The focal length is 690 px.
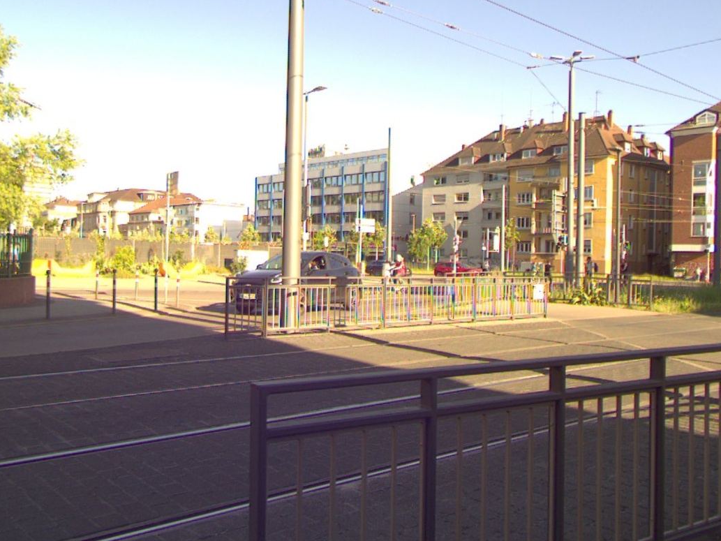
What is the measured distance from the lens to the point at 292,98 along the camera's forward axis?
12.0 m

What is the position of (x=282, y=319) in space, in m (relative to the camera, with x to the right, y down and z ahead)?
(-1.38, 0.82, 11.90)

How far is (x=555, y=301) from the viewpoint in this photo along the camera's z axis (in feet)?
69.3

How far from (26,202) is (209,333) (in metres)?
50.8

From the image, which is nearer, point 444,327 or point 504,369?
point 504,369

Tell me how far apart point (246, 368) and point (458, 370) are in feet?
8.29

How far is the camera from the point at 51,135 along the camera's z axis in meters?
53.8

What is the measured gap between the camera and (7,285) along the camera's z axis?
15585 millimetres

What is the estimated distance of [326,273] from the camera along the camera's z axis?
1210cm

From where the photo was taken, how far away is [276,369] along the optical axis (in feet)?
26.6

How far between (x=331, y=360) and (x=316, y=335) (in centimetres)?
227

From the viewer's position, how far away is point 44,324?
12.0 metres

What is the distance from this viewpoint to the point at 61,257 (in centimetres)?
4444

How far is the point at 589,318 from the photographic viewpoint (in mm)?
16729

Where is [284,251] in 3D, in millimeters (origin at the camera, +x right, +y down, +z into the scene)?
(-1340, -319, 11896)

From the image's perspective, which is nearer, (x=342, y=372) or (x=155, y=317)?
(x=342, y=372)

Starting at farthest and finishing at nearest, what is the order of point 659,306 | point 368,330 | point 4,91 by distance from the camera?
point 4,91 → point 659,306 → point 368,330

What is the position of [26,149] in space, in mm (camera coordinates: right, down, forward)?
(-28342, -9929, 54667)

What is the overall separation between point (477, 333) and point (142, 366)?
6.77m

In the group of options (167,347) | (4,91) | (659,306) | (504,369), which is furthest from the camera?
(4,91)

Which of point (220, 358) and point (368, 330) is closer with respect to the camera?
point (220, 358)

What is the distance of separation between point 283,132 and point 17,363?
613 centimetres

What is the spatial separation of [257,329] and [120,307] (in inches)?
226
